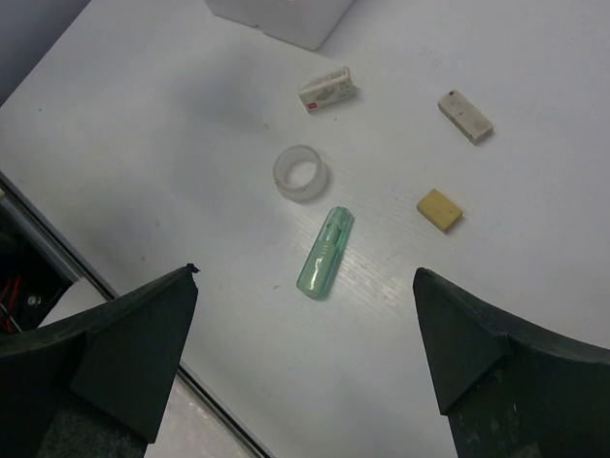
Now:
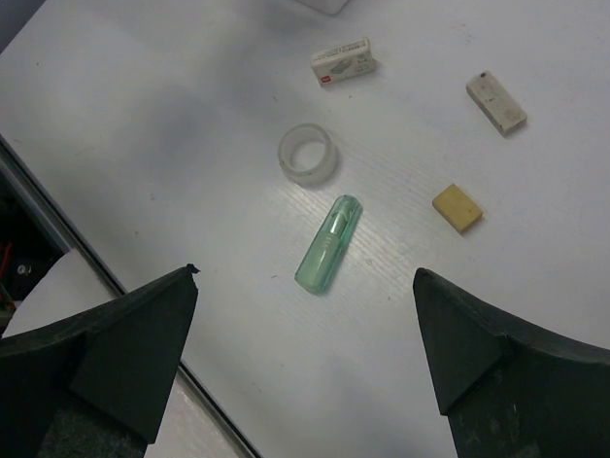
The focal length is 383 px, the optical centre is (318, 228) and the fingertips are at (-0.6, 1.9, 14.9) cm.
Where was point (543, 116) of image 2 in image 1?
[507, 125]
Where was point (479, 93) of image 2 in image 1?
[449, 109]
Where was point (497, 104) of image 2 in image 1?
[466, 117]
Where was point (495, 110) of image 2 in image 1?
[465, 122]
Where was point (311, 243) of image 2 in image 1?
[309, 252]
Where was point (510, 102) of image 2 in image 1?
[477, 114]
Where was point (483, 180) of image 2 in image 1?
[460, 184]
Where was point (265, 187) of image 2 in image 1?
[263, 205]
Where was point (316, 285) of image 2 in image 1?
[316, 290]
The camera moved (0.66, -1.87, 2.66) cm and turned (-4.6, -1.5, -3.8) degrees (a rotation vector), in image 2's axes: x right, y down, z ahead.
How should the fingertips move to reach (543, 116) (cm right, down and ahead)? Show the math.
In image 1: (507, 125)
Lens distortion: small, but there's too little parallax to triangulate reliably
Estimated depth ≈ 29.6 cm
Right of the camera ≈ 17.7 cm
Down from the camera ≈ -8.8 cm
From the fingertips = (right, down, depth) - fingertips = (17.7, -8.8, 29.6) - (-0.6, 1.9, 14.9) = (18.3, -10.7, 14.7) cm
Is that point where the fingertips would close? no
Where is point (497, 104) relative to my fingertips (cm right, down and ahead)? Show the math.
In image 1: (466, 117)
Lens distortion: small
Without the rotation = (466, 117) rotated by (4.6, 1.5, 3.8) degrees = (490, 92)
Parallax in y = 92 - 104 = -12 px
Pixels from centre = 92 - 228 = -136 px
Depth = (focal length · move down - pixels from centre · move ahead) / parallax = (383 · (-1.87) - (-136) · 2.66) / (-12) = (-716.21 - (-361.76)) / (-12) = -354.45 / (-12) = 29.5 cm
Right of the camera ≈ 14.0 cm
Down from the camera ≈ -9.7 cm
From the fingertips = (right, down, depth) - fingertips = (14.0, -9.7, 29.5) - (-0.6, 1.9, 14.9) = (14.6, -11.6, 14.6) cm
Is that point where the fingertips would close? no
